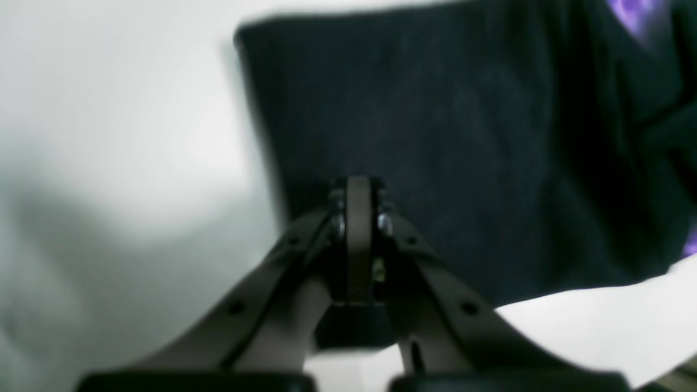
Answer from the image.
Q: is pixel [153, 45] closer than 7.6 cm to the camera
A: Nope.
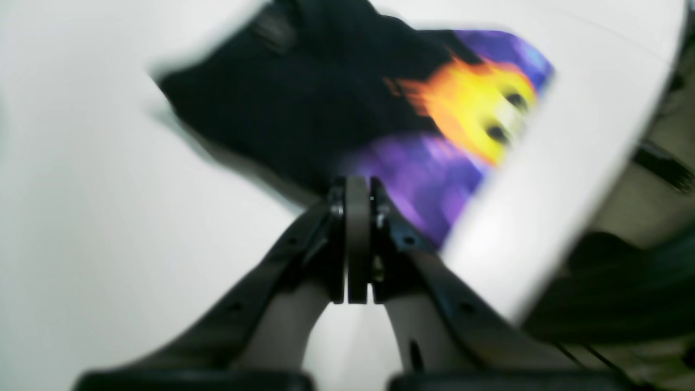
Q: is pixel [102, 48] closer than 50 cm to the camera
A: Yep.
